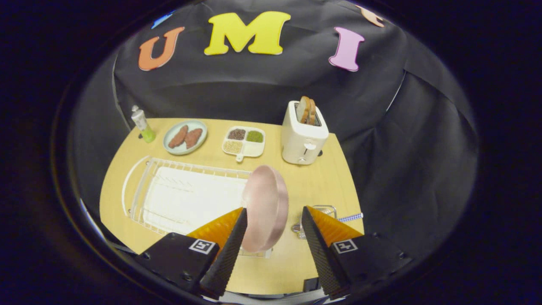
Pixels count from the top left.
1. How far off is the table at x=322, y=188 from whoever took this picture, in cm? A rough figure will do. Digits only.
44
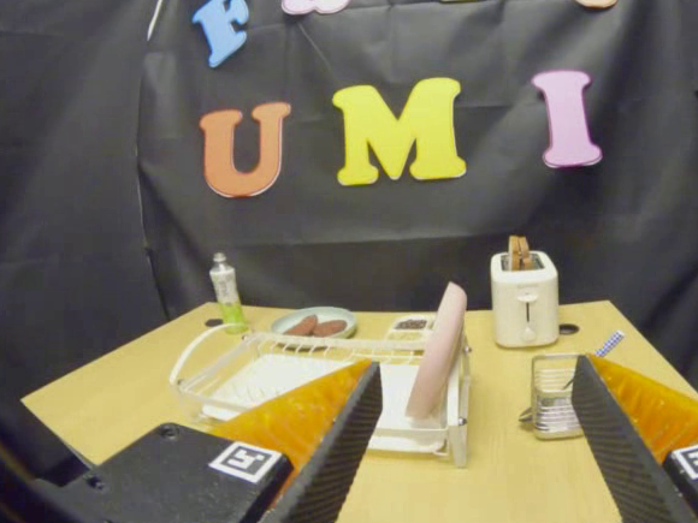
2. How far off is the plate at x=437, y=351 from whoever took this picture, in cm? A rough figure will do. Digits only.
37
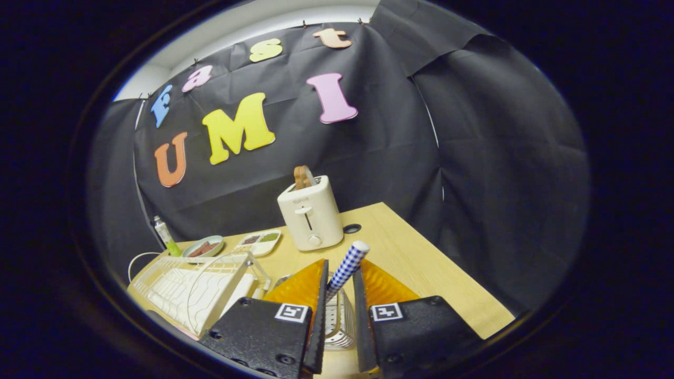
3. How far off is the white divided dish at x=259, y=241 from whoever took this picture, in cm? A rough figure will do. Digits only.
47
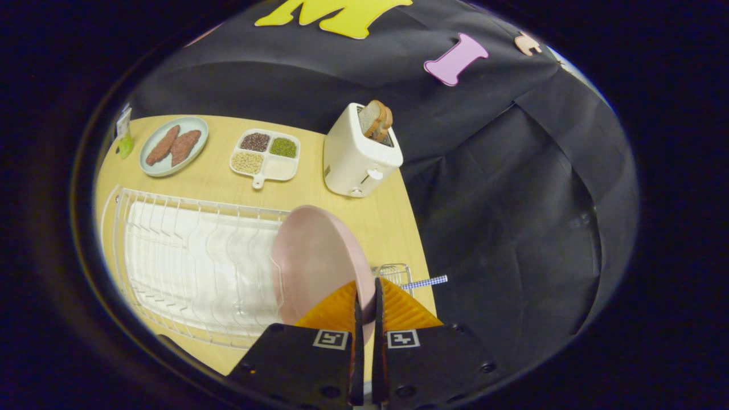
4. How far off is the white two-slot toaster at x=359, y=156 from whoever took this picture, in cm? A rough figure will do. Digits only.
34
